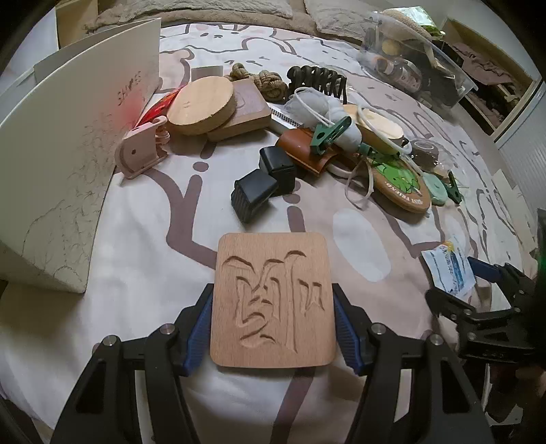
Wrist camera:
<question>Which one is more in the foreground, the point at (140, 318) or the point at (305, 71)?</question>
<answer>Looks like the point at (140, 318).</answer>
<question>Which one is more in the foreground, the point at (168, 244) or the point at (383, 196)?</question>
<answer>Looks like the point at (168, 244).</answer>
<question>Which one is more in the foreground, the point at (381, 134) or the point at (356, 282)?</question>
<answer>Looks like the point at (356, 282).</answer>
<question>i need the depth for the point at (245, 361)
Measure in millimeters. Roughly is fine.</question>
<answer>The depth is 88 mm.</answer>
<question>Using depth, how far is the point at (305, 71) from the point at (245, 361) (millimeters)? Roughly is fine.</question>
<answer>~261 mm</answer>
